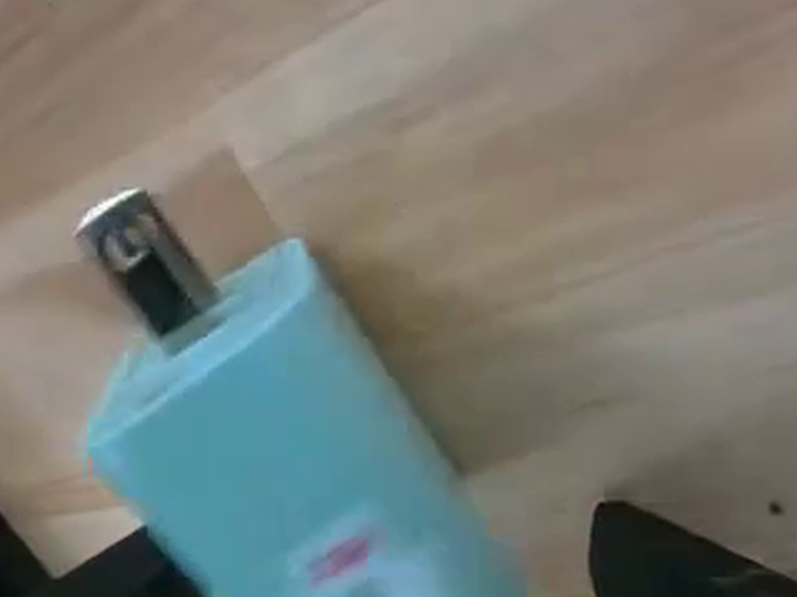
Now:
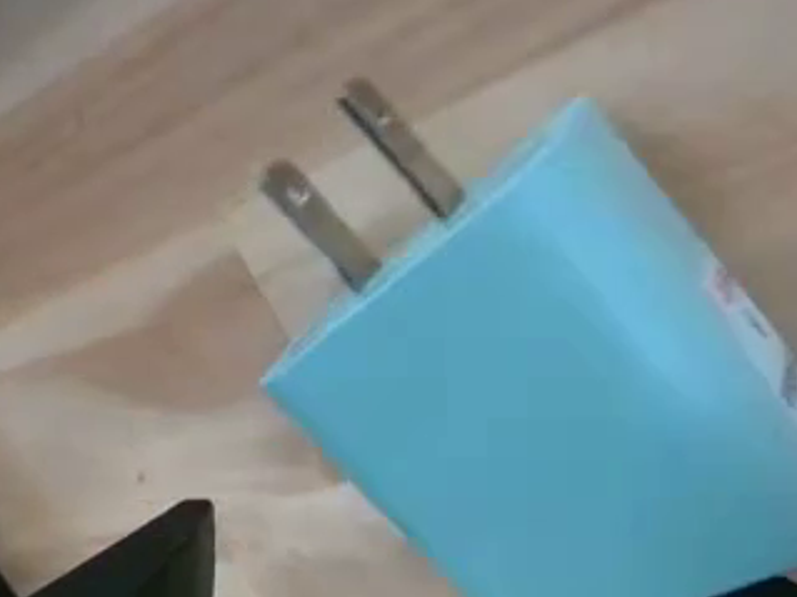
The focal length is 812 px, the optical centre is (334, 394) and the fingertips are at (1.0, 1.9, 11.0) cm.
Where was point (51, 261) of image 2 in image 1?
[26, 171]
